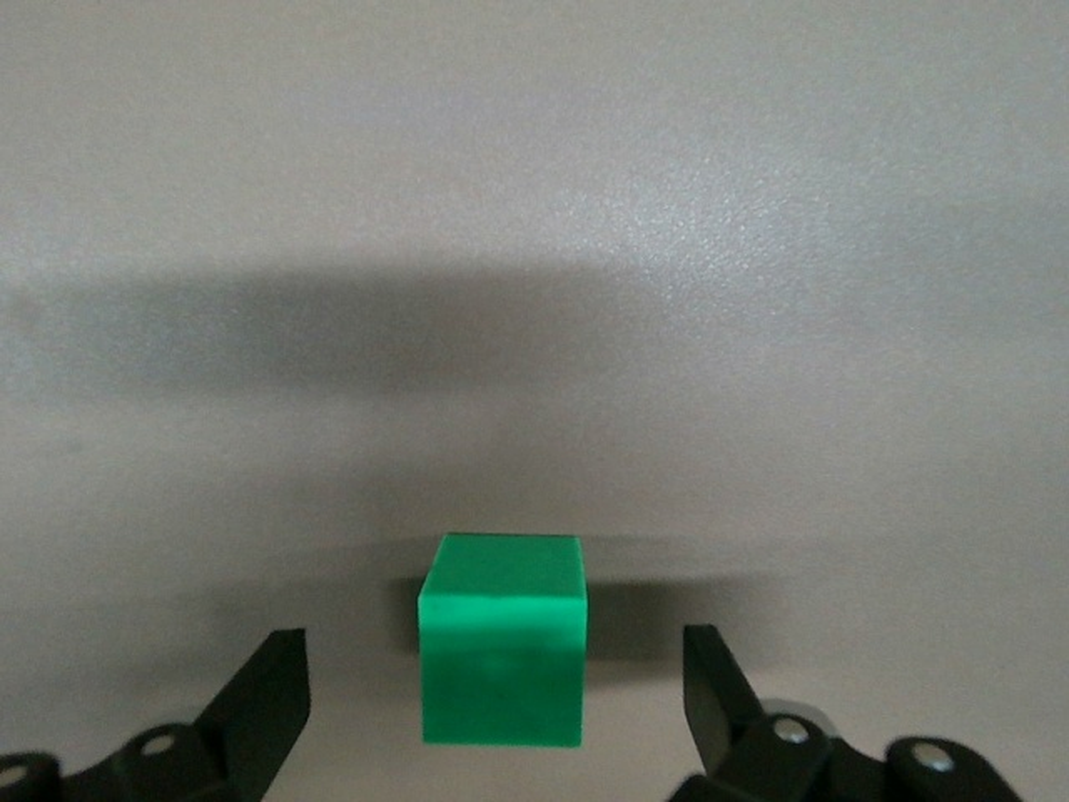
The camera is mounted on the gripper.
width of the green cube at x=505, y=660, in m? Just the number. 0.035
